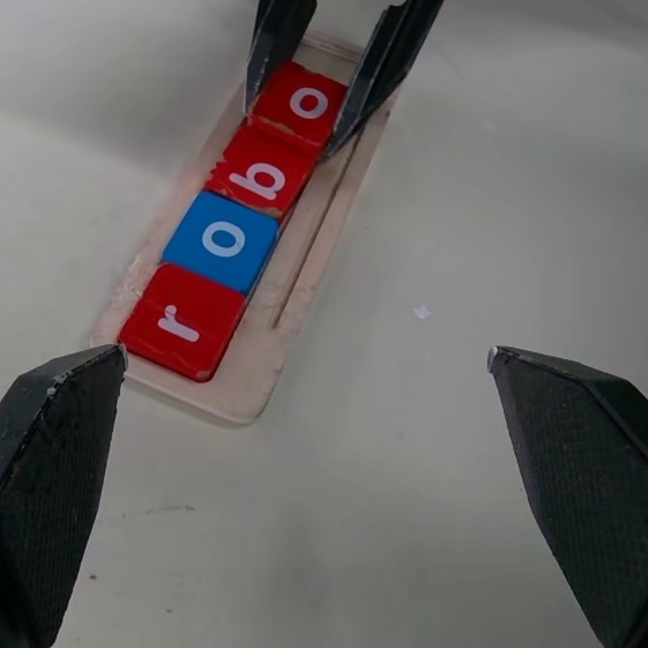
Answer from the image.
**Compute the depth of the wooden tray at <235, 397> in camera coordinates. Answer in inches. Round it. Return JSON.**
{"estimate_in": 6}

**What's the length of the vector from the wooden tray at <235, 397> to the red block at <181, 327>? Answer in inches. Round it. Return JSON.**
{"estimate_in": 1}

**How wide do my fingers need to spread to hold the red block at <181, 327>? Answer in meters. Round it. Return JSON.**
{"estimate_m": 0.03}

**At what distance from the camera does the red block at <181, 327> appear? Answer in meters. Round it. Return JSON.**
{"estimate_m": 0.16}

